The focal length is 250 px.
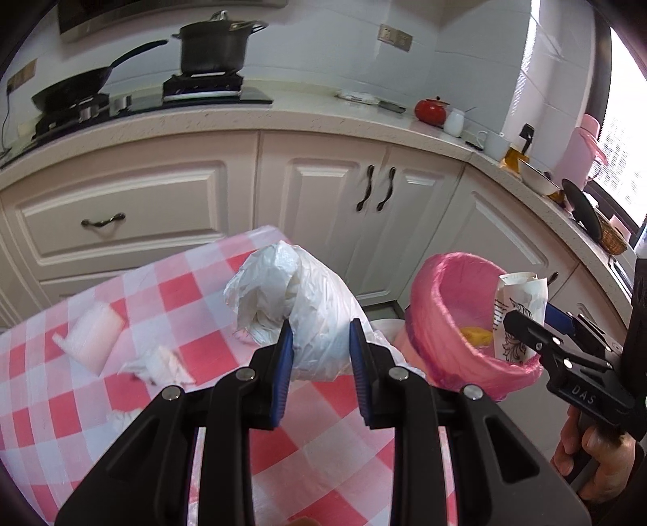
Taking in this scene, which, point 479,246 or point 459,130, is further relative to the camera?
point 459,130

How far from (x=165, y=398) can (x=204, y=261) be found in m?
0.328

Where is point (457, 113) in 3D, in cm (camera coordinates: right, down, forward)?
(50.1, -56.5, 69.8)

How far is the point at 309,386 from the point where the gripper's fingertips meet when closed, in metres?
0.158

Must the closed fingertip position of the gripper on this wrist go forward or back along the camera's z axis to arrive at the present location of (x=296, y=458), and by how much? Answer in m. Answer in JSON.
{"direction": "forward", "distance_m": 0.059}

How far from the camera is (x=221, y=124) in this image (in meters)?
0.355

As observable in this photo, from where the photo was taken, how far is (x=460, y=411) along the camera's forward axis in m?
0.061

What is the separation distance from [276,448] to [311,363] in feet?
0.523

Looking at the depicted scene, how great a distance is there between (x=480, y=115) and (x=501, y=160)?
24.4 centimetres

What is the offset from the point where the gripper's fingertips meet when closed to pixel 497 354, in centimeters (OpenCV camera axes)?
(14.5, 3.8, 2.8)

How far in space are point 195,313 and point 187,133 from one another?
31.8 cm

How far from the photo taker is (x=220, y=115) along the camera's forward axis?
344mm

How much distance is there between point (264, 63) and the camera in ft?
2.324

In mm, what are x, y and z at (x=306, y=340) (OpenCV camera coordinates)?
(-7, 34, 112)

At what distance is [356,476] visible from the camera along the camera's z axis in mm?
182

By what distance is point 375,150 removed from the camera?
0.524 metres

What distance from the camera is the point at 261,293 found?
12.3 centimetres

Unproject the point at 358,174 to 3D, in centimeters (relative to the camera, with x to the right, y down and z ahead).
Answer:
(8.5, -21.7, 56.0)

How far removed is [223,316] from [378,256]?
2.010ft

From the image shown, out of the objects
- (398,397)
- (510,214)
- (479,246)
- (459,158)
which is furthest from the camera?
(479,246)

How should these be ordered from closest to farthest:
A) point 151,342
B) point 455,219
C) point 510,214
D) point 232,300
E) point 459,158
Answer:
point 232,300, point 151,342, point 510,214, point 459,158, point 455,219

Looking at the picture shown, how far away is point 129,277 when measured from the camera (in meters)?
0.301

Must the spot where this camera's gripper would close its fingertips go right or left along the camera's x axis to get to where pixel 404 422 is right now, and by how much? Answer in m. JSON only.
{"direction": "right", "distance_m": 0.023}

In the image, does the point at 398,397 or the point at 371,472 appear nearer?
the point at 398,397

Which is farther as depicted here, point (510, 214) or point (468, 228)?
point (468, 228)

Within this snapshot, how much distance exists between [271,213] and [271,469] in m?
0.503

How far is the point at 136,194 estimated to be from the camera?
15.60 inches
